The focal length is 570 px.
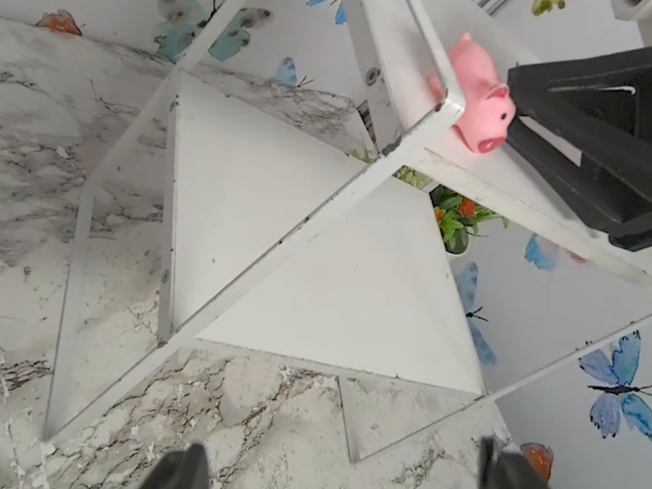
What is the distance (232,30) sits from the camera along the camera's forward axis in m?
0.673

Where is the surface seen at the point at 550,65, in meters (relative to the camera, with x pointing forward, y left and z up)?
(0.221, -0.091, 0.068)

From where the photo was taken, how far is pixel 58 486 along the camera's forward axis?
0.408 metres

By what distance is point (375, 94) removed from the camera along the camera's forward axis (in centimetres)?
22.7

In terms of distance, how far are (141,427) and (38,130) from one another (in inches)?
10.03

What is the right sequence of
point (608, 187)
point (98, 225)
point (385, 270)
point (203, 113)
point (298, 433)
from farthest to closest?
point (298, 433) > point (98, 225) > point (385, 270) > point (203, 113) > point (608, 187)

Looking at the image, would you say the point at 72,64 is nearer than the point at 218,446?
No

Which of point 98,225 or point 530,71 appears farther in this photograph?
point 98,225

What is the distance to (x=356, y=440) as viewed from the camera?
0.609 m

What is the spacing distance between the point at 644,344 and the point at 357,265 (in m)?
0.485

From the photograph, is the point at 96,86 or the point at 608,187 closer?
the point at 608,187

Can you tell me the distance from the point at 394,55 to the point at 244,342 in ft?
0.607

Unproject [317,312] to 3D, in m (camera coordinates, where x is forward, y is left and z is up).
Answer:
(0.400, 0.004, -0.040)

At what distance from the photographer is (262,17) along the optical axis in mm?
678

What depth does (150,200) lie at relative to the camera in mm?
560

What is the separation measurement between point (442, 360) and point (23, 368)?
308mm

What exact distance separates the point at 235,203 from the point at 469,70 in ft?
0.692

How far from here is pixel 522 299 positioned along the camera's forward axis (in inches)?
33.06

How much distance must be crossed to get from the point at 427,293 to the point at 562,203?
0.236m

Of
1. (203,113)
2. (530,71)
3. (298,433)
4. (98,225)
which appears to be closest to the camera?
(530,71)

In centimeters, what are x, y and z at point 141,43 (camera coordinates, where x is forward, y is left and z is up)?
(63.4, 21.0, 21.6)

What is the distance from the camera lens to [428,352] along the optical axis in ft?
1.532

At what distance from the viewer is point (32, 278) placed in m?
0.451
